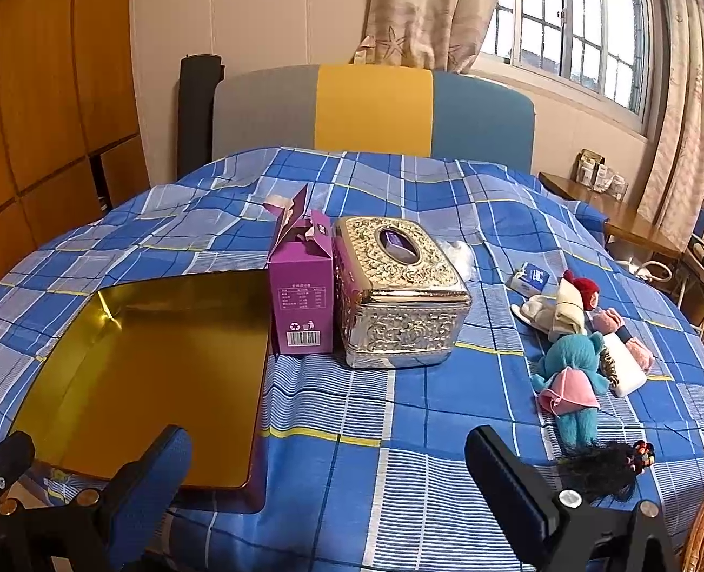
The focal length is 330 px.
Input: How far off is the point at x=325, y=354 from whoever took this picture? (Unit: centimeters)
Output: Looks like 35.8 centimeters.
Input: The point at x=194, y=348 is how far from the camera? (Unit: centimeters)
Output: The point at x=194, y=348 sits about 35.5 centimeters away.
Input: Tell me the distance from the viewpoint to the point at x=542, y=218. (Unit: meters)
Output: Around 0.666 meters.
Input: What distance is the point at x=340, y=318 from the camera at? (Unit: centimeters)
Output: It's roughly 33.8 centimeters from the lens.
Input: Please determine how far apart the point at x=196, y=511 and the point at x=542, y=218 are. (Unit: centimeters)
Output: Around 80.9 centimeters, point to point.
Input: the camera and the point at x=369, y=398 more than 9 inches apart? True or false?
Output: True.
